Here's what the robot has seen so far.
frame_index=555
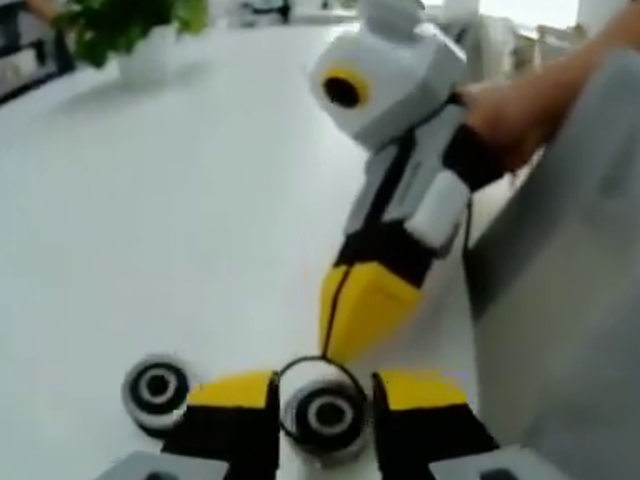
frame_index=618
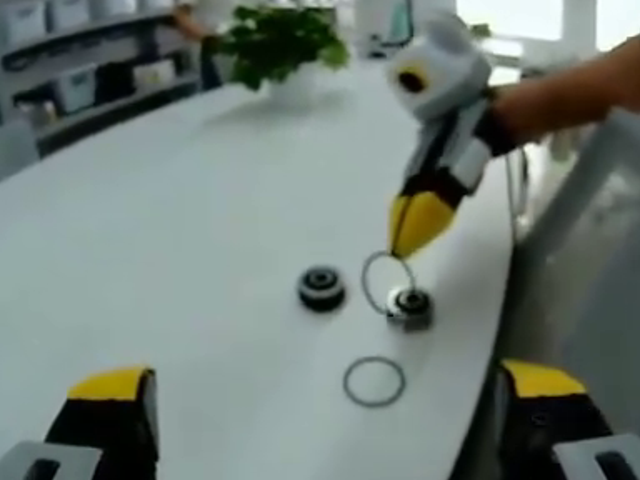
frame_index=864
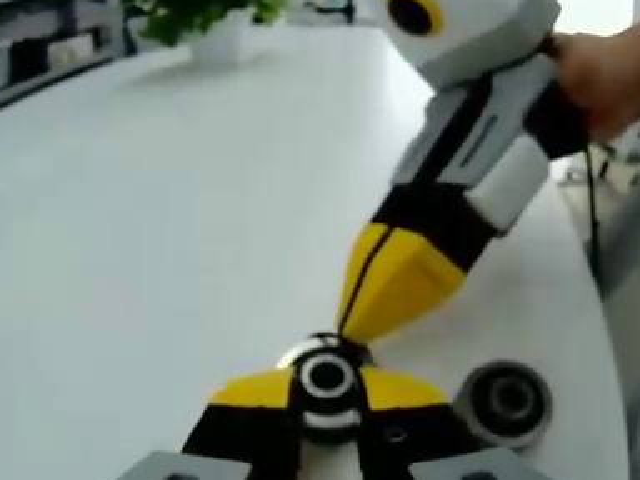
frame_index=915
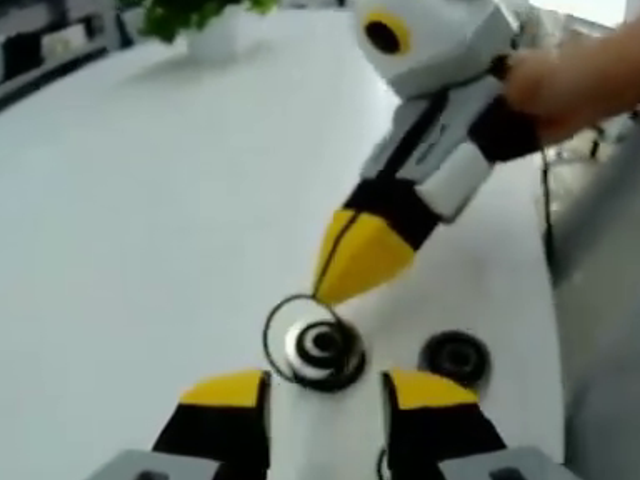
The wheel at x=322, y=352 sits 178 millimetres from the camera.
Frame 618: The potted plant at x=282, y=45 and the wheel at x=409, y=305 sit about 747 millimetres from each other.
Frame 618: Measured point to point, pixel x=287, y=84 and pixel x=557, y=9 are 4795 millimetres apart.
